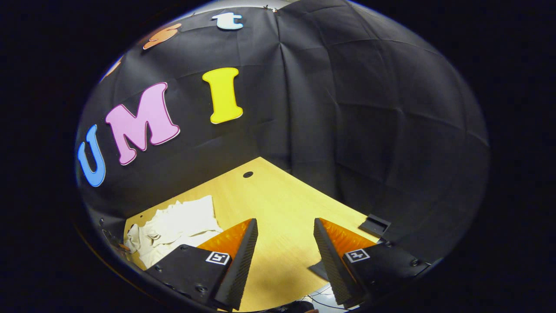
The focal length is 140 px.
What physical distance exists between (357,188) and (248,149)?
631 millimetres

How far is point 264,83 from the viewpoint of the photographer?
2.053 feet

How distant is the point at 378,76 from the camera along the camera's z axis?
334mm

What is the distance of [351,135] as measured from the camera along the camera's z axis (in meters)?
0.538

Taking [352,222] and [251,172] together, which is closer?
[352,222]

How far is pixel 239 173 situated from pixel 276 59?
738 millimetres

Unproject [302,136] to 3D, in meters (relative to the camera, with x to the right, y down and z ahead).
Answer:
(0.123, -0.138, 0.699)

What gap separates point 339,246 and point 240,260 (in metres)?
0.073

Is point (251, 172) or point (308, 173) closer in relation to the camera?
point (251, 172)

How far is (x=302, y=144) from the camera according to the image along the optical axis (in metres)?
0.722

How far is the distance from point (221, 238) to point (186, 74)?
666 millimetres

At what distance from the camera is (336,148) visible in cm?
60.8

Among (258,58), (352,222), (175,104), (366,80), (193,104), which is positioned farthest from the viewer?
(258,58)

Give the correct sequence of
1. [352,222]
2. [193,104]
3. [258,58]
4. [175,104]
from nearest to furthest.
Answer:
1. [352,222]
2. [175,104]
3. [193,104]
4. [258,58]

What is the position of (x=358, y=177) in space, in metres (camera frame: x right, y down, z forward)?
(0.378, 0.090, 0.582)

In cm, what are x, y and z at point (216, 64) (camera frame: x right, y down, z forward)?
(-28.3, -49.1, 43.8)

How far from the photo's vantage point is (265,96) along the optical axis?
0.673 meters

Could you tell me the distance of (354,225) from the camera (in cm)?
28.0

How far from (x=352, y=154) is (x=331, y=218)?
371mm

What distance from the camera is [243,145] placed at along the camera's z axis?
0.740m

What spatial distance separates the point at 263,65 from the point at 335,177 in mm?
771

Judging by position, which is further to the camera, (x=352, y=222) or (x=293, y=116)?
(x=293, y=116)

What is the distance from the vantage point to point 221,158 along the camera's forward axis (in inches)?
27.07
